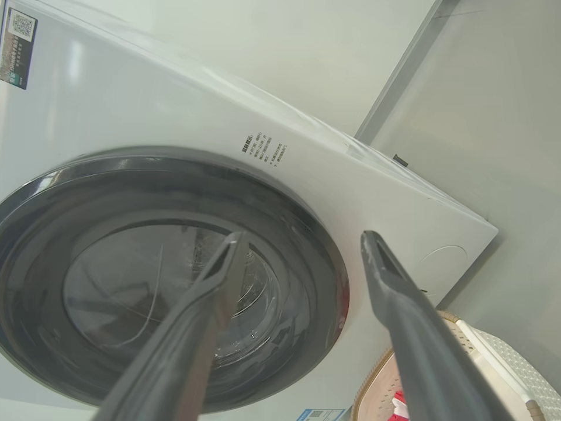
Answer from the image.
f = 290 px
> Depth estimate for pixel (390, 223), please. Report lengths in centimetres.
The depth is 43.0 cm.
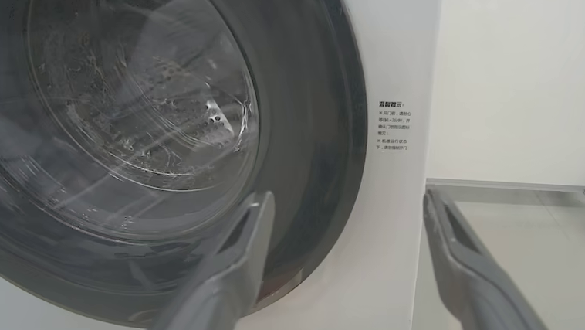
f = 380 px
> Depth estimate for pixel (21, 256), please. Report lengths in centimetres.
The depth is 46.2 cm.
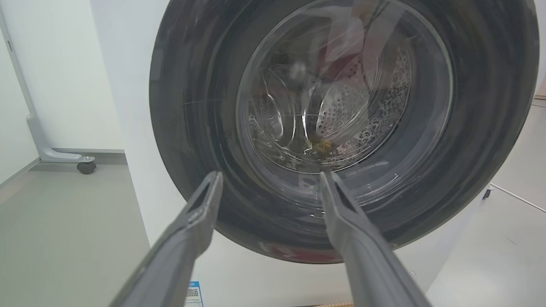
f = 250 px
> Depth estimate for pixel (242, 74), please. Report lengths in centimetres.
The depth is 31.2 cm.
